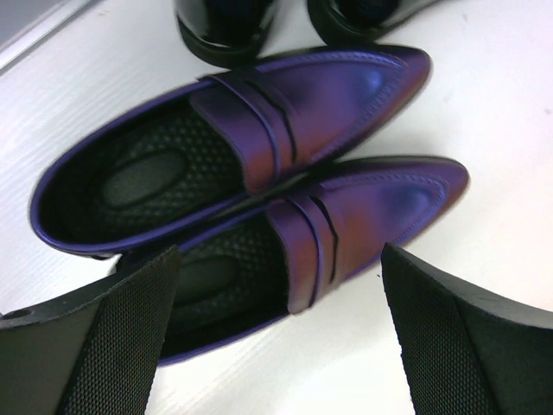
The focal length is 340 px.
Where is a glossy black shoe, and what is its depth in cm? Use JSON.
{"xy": [225, 32], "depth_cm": 22.6}
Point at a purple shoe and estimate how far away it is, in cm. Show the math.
Pixel: (257, 265)
Edges: (282, 195), (327, 293)
Size in pixels = sqrt((327 - 282)^2 + (293 - 195)^2) = 108 px
Actual size ≈ 7.7 cm
Distance from the camera = focal length * actual size / size in pixels = 340 * 7.7 / 108 = 24.2 cm
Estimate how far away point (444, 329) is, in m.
0.09
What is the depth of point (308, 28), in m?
0.29
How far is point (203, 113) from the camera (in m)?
0.20
